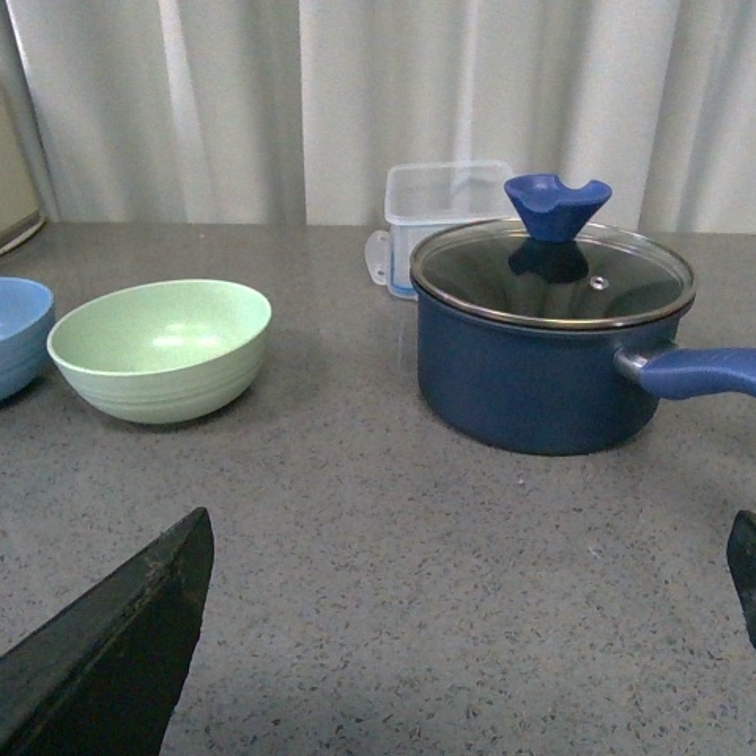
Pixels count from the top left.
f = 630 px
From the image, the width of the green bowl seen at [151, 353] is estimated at 123 mm.
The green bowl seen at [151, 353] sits 439 mm from the camera.
